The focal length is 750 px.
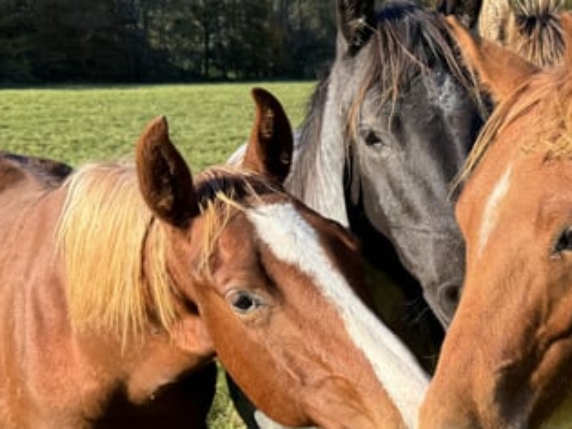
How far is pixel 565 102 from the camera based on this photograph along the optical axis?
1.34 metres

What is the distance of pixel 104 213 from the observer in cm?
223

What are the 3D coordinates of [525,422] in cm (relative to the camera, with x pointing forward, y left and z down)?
(129, -44, 38)

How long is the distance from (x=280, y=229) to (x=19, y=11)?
51835mm

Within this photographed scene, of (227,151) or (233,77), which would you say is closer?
(227,151)

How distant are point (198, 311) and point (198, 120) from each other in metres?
20.9

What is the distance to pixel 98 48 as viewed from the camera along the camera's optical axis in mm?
50681

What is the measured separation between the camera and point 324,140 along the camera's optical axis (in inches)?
107

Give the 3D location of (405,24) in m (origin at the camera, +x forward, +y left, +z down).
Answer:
(2.56, -0.41, -0.62)

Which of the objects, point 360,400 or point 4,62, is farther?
point 4,62

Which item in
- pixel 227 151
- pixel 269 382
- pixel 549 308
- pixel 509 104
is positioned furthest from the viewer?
pixel 227 151

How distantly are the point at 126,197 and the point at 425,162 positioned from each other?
886 millimetres

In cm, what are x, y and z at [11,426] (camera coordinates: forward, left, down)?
(254, 86, 69)

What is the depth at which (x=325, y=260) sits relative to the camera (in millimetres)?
1786

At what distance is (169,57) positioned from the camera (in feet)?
173

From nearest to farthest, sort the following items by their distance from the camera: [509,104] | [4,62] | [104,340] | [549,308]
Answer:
[549,308], [509,104], [104,340], [4,62]

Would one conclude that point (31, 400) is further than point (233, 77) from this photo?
No

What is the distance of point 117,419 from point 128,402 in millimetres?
78

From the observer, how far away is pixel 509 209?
1.34 meters

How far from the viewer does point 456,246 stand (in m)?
2.22

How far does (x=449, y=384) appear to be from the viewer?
130 centimetres

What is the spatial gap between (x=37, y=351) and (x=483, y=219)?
158cm

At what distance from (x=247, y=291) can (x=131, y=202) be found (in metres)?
0.53
